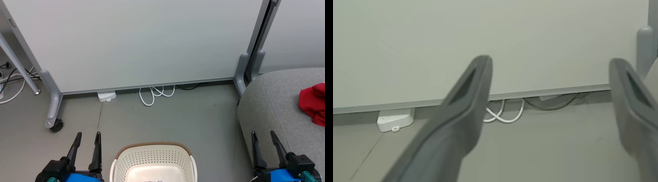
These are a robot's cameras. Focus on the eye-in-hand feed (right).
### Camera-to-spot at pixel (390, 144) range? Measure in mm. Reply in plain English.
The camera sees the spot at pixel (390, 144) at a depth of 884 mm.

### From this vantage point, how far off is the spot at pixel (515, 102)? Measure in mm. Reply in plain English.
The photo places the spot at pixel (515, 102) at a depth of 920 mm.

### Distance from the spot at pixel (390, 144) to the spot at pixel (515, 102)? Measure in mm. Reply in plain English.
As the crow flies, the spot at pixel (515, 102) to the spot at pixel (390, 144) is 354 mm.

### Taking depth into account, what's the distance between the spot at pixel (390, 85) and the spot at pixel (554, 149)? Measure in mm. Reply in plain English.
A string stretched from the spot at pixel (390, 85) to the spot at pixel (554, 149) would measure 467 mm.

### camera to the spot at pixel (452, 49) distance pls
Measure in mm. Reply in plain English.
In camera coordinates, the spot at pixel (452, 49) has a depth of 767 mm.

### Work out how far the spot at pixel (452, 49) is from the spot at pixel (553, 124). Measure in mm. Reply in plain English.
The vector from the spot at pixel (452, 49) to the spot at pixel (553, 124) has a length of 330 mm.

